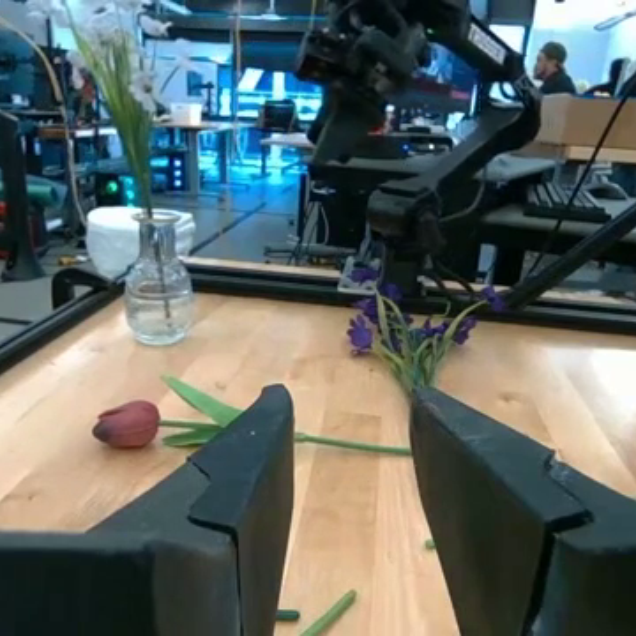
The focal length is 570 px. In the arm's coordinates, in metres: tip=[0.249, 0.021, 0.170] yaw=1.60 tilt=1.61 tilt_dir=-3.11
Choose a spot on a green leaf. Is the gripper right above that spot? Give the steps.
Green leaf: at (209, 405)
Going straight down, the gripper lands: below the picture
Offset right in the picture ~ -0.079 m
Offset up in the picture ~ 0.333 m
Picture right, in the arm's axes = (cos(yaw), sin(yaw)) = (cos(1.60), sin(1.60)) = (-0.029, 1.000)
Picture up, in the arm's axes = (-sin(yaw), cos(yaw)) = (-1.000, -0.029)
Move = offset right * picture right + offset up * picture up = -0.079 * (-0.029, 1.000) + 0.333 * (-1.000, -0.029) = (-0.331, -0.089) m
Goal = tip + move = (0.249, 0.021) + (-0.331, -0.089) = (-0.082, -0.068) m
Length of the move = sqrt((-0.331)**2 + (-0.089)**2) = 0.343 m
Lined up (within 0.02 m)? 0.343 >= 0.02, so no
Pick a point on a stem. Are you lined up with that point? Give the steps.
Stem: at (345, 601)
Going straight down, the gripper lands: below the picture
Offset right in the picture ~ 0.020 m
Offset up in the picture ~ 0.140 m
Picture right, in the arm's axes = (cos(yaw), sin(yaw)) = (cos(1.60), sin(1.60)) = (-0.029, 1.000)
Picture up, in the arm's axes = (-sin(yaw), cos(yaw)) = (-1.000, -0.029)
Move = offset right * picture right + offset up * picture up = 0.020 * (-0.029, 1.000) + 0.140 * (-1.000, -0.029) = (-0.141, 0.016) m
Goal = tip + move = (0.249, 0.021) + (-0.141, 0.016) = (0.108, 0.037) m
Length of the move = sqrt((-0.141)**2 + 0.016**2) = 0.142 m
Lined up (within 0.02 m)? 0.142 >= 0.02, so no
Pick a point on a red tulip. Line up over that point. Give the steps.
Red tulip: at (126, 430)
Going straight down, the gripper lands: below the picture
Offset right in the picture ~ -0.129 m
Offset up in the picture ~ 0.268 m
Picture right, in the arm's axes = (cos(yaw), sin(yaw)) = (cos(1.60), sin(1.60)) = (-0.029, 1.000)
Picture up, in the arm's axes = (-sin(yaw), cos(yaw)) = (-1.000, -0.029)
Move = offset right * picture right + offset up * picture up = -0.129 * (-0.029, 1.000) + 0.268 * (-1.000, -0.029) = (-0.264, -0.137) m
Goal = tip + move = (0.249, 0.021) + (-0.264, -0.137) = (-0.015, -0.116) m
Length of the move = sqrt((-0.264)**2 + (-0.137)**2) = 0.297 m
Lined up before moving (within 0.02 m)? 0.297 >= 0.02, so no
